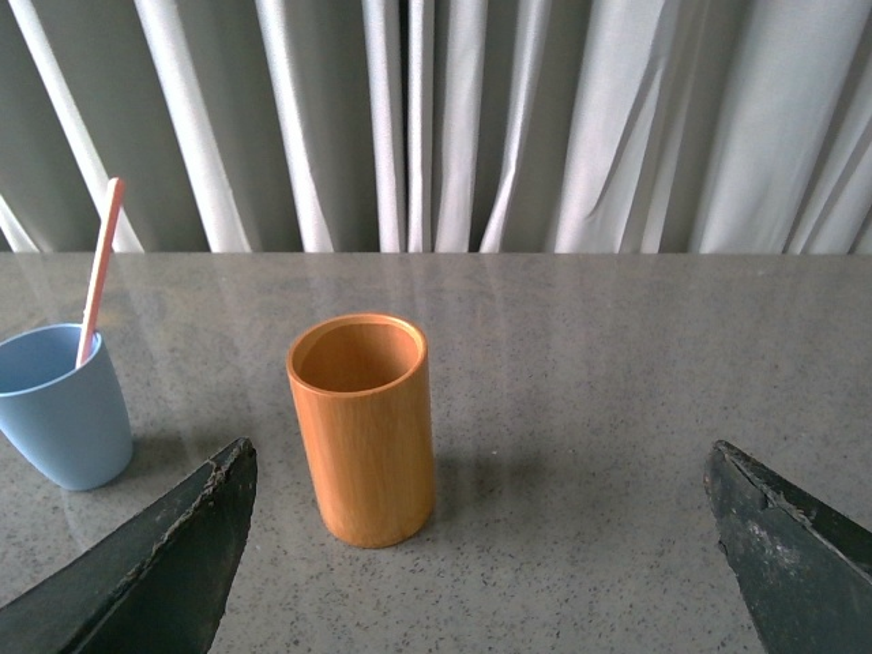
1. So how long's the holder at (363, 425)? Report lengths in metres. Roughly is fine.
0.15 metres.
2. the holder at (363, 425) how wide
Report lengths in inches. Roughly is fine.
3 inches.
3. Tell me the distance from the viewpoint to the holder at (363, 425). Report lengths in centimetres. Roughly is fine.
29 centimetres.
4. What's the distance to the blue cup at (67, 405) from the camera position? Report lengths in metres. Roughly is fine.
0.34 metres.
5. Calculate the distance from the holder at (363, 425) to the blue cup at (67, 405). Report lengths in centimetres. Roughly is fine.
20 centimetres.
